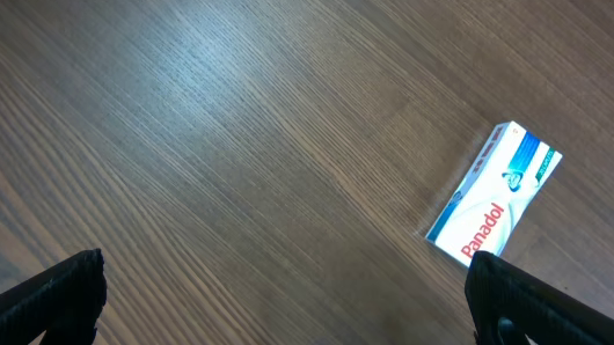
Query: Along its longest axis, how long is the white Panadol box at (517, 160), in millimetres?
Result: 119
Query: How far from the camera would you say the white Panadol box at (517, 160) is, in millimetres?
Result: 300
